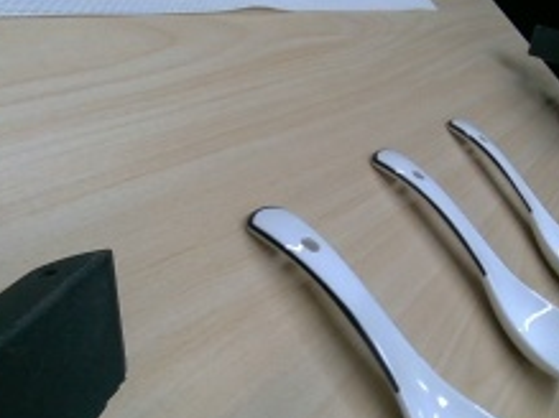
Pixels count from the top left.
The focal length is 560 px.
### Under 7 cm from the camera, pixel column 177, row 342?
no

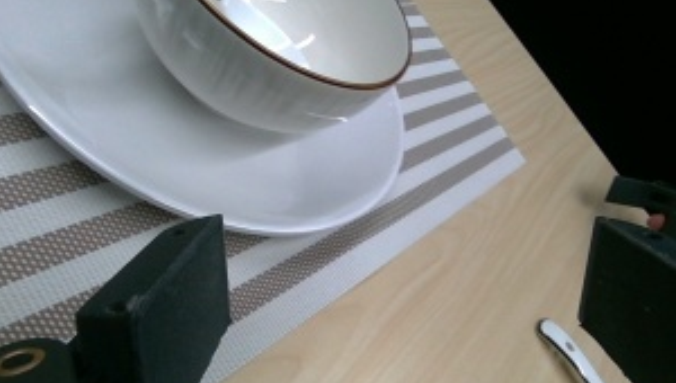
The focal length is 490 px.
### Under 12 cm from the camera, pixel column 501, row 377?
no

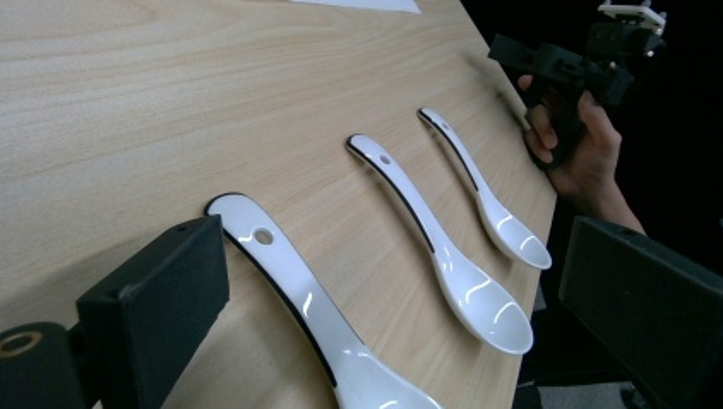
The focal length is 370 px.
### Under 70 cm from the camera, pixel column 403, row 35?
yes

